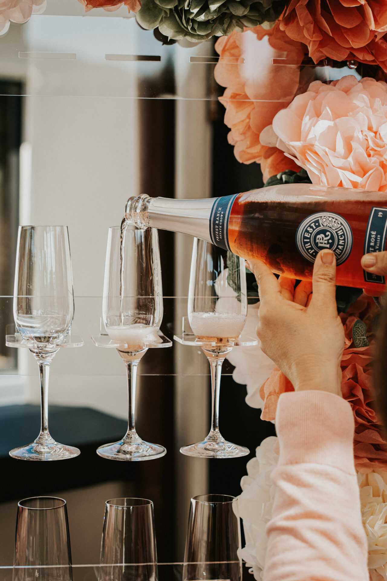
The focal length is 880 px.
Work out how far the champagne flute at <44, 316> is from the camera's viewpoint. Give it in cm. A rough figure will do. 80 centimeters
Camera-to-peach paper pom pom at <257, 90> range (cm)? A rough figure will do. 92 centimeters
If I'm looking through this camera, how far away is the spot at <29, 370> (cm)? A rough figure will do. 96 centimeters
Estimate depth: the spot at <148, 124>. Give it in cm. A rough figure will do. 98 centimeters
Find the distance between the spot at <183, 131> and the camera. Give it in cm. A rough figure will do. 98 centimeters
Range to the spot at <69, 396> (cm)? A rough figure will do. 101 centimeters
Taking depth into account, what's the distance between the champagne flute at <44, 316> and the peach paper pom pom at <257, 90> (cm)? A rough figure will do. 33 centimeters
What distance separates the spot at <29, 370> from the spot at <183, 131> (cm)? A rough figure will do. 31 centimeters
